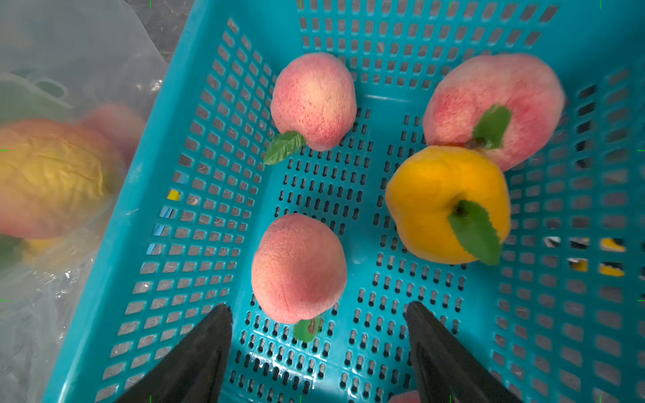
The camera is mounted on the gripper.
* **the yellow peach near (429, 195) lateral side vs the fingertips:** Right
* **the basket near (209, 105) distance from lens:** 6.0 inches
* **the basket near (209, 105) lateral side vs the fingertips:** Left
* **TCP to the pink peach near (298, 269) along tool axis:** 1.7 inches
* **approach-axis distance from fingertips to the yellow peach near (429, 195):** 2.4 inches
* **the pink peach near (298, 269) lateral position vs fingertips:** 0.5 inches to the left
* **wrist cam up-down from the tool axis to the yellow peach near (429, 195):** 1.0 inches up
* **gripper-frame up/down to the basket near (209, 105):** 2.8 inches up
